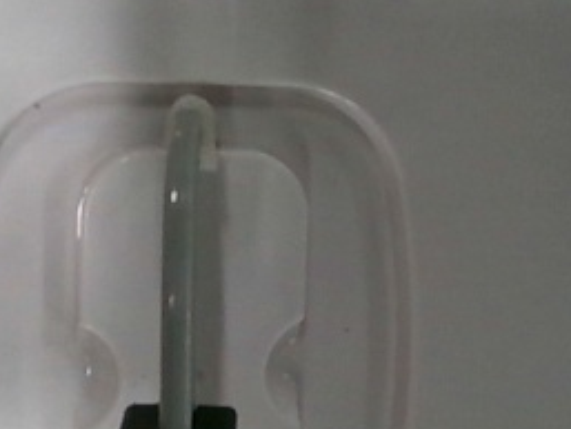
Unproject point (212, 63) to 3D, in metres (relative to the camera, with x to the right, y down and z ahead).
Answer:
(-0.017, -0.035, 0.196)

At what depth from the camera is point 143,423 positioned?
15.4cm

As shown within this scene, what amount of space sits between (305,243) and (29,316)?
66mm

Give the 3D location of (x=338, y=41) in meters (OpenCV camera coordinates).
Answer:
(0.012, -0.041, 0.200)

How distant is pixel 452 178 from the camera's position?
0.208 m

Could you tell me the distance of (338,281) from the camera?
0.211 metres

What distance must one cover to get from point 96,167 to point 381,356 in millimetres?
82

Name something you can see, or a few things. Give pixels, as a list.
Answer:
- clear handle (183, 261)

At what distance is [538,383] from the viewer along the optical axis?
0.216 m

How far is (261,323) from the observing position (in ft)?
0.688

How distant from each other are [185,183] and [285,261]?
3.7 cm

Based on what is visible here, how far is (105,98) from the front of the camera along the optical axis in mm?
192

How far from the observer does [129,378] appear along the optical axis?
0.663 ft

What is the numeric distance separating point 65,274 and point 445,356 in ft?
0.303

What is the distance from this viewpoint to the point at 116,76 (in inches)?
7.54
